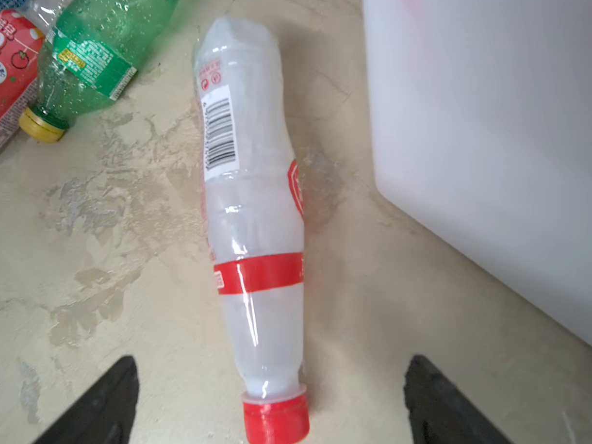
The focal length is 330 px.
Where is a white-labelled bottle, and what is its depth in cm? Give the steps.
Location: (250, 166)
Opposite edges: (207, 236), (303, 228)
Size in pixels = √((303 - 207)² + (236 - 228)²) = 96 px
Physical size ≈ 4.8 cm
Depth = focal length · physical size / size in pixels = 330 · 4.8 / 96 = 16.5 cm
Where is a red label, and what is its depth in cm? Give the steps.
Location: (272, 271)
Opposite edges: (216, 280), (303, 267)
Size in pixels = √((303 - 216)² + (280 - 267)²) = 88 px
Physical size ≈ 4.3 cm
Depth = focal length · physical size / size in pixels = 330 · 4.3 / 88 = 16.1 cm
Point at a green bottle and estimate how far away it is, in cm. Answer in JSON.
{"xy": [107, 28], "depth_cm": 24.7}
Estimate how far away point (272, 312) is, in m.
0.153
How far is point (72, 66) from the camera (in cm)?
24.6
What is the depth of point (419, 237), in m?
0.181
